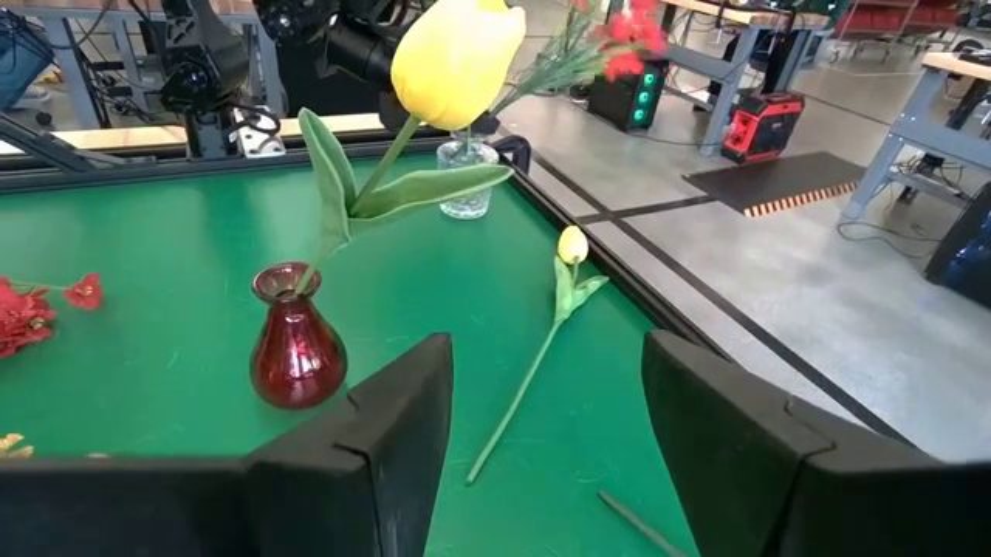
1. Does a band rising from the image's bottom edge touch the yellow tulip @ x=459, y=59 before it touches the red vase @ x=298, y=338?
no
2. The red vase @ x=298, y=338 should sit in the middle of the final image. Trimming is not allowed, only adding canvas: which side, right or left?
left
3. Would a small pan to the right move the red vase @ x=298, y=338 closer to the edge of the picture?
yes
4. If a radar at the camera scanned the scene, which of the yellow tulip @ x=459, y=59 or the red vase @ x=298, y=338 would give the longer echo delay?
the red vase
